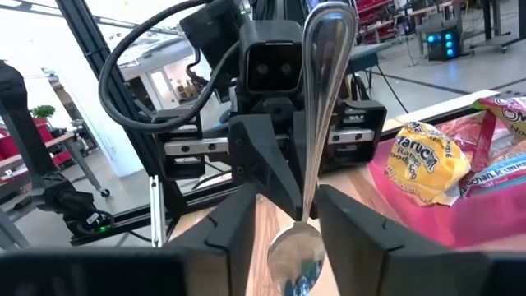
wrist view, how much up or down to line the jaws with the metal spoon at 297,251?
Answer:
5.2 centimetres down.
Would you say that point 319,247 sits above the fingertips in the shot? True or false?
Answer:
False.
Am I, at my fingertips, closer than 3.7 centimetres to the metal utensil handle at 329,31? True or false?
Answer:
False.
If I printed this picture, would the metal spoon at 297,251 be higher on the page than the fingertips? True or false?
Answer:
False.
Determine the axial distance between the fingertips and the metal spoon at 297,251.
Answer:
Around 2.7 centimetres.
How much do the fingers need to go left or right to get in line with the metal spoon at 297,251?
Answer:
0.9 centimetres to the right.
